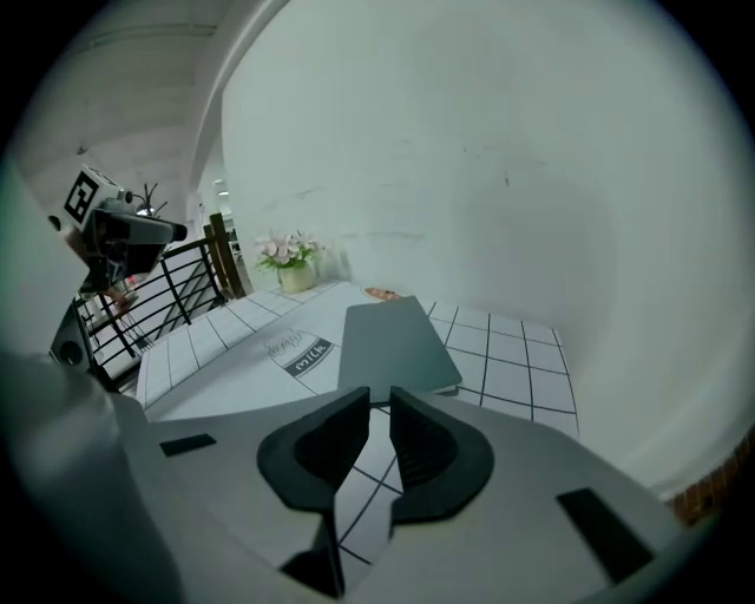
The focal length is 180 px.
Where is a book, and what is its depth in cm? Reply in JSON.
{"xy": [392, 345], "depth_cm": 28.7}
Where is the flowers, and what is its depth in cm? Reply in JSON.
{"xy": [286, 251], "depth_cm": 42.4}
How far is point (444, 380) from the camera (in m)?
0.220
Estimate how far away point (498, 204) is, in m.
0.270
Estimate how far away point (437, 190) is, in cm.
32.3
